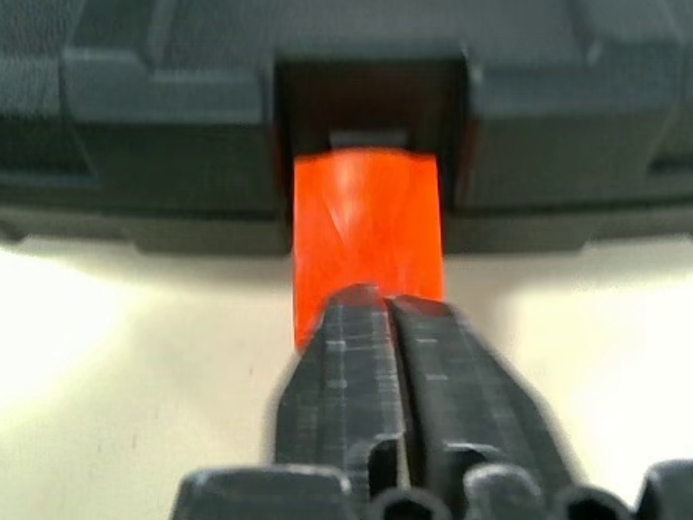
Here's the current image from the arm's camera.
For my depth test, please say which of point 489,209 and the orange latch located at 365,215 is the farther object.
point 489,209
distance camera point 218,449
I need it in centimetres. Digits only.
13.6
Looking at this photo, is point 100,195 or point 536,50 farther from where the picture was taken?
point 100,195
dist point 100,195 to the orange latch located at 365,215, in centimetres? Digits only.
6.0
